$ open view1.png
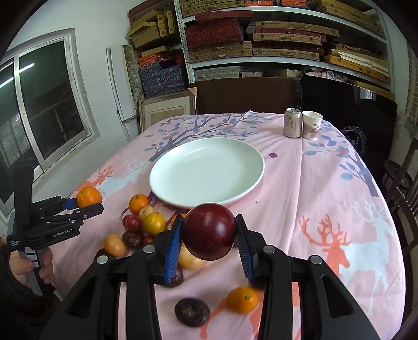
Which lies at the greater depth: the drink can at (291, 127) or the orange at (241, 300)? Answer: The drink can.
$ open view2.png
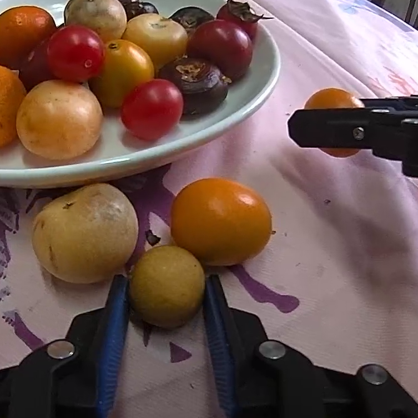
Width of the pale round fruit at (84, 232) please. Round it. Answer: ~4cm.
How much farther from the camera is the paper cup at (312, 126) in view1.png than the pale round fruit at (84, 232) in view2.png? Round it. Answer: 30cm.
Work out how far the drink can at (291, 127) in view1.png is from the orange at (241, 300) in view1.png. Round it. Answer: ~49cm.
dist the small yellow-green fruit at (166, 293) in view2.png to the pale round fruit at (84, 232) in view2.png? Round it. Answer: ~3cm.
